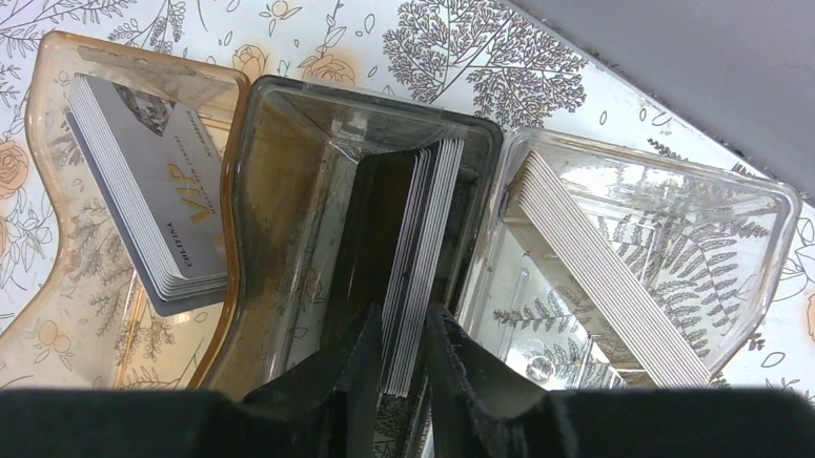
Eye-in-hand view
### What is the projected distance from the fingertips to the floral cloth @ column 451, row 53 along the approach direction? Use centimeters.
11.3 cm

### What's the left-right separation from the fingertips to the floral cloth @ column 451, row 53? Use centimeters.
2.1 cm right

